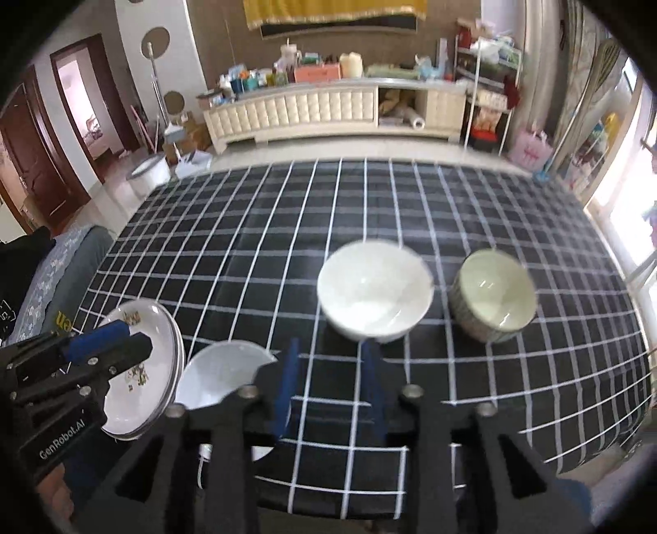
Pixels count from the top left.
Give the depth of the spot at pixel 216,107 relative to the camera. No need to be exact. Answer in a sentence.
The distance from the camera to the spot at pixel 216,107 comes out to 1194 mm.
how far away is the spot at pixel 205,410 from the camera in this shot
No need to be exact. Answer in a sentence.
The image puts the spot at pixel 205,410 at a depth of 69 mm.
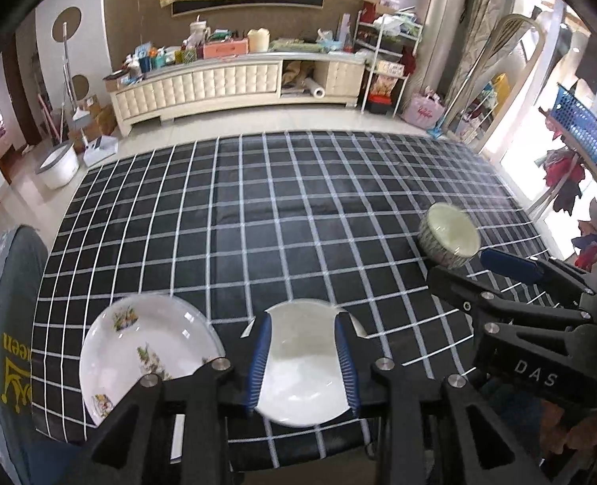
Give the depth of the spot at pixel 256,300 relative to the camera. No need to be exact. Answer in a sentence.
The distance from the camera to the spot at pixel 256,300 comes out to 277 mm.
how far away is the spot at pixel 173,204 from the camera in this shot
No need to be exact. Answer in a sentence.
The image puts the spot at pixel 173,204 at a depth of 354 mm.
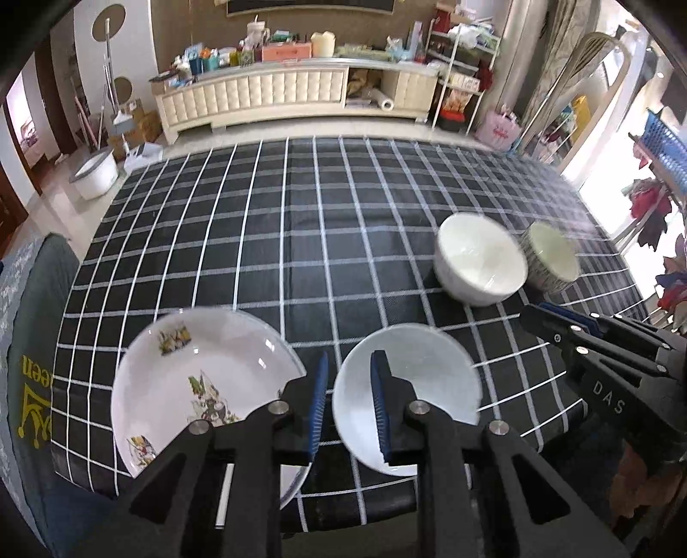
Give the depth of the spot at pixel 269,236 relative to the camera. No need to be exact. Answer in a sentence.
The distance from the camera to the spot at pixel 269,236 comes out to 300 mm.
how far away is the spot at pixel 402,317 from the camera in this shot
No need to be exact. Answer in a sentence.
The image puts the spot at pixel 402,317 at a depth of 260 mm.
